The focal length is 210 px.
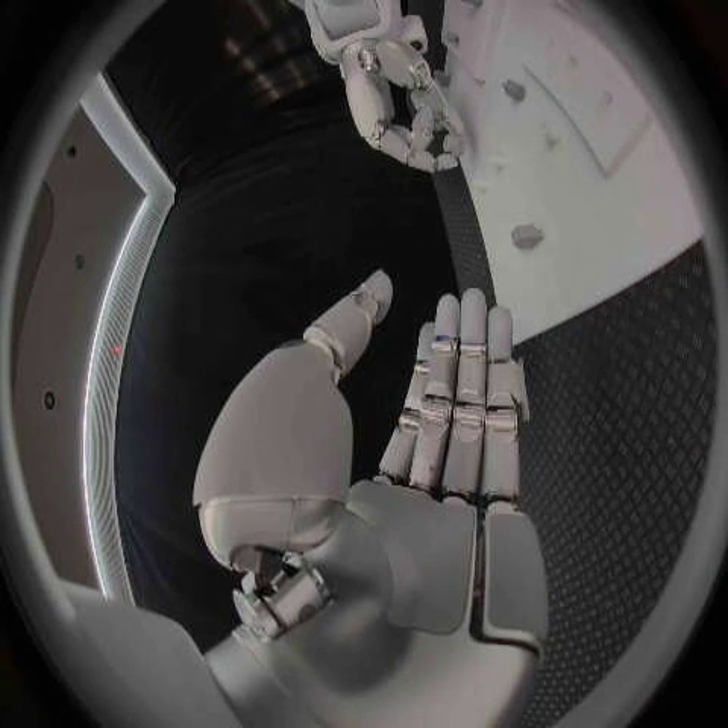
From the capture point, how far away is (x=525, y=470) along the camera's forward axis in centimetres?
16.7

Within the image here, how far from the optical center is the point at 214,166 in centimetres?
101.3

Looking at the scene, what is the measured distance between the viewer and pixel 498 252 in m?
0.193

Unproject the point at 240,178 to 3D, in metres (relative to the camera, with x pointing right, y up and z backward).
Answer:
(-0.774, 0.901, -0.923)

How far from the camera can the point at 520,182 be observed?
131 millimetres

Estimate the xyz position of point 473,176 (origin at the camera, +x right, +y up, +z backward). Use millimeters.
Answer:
(141, 197, -209)

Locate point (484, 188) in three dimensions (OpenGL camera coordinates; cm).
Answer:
(14.2, 16.9, -19.2)

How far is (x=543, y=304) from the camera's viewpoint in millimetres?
137

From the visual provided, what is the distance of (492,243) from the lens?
7.94 inches

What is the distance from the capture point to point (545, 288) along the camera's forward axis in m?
0.132

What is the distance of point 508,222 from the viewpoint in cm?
16.4

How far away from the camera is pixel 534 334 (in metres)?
0.154
